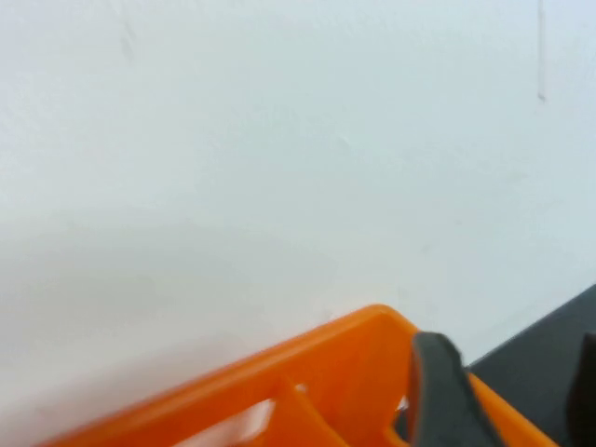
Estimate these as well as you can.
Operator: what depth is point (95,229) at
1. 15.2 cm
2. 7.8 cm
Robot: 1
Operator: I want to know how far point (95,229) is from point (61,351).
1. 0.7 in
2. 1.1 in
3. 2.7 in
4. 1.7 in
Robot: 4
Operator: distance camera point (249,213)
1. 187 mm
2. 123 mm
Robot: 1
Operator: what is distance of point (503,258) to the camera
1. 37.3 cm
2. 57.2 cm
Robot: 1
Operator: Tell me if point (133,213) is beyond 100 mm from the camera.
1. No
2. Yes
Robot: 2
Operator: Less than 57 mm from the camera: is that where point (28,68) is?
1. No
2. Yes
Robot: 1
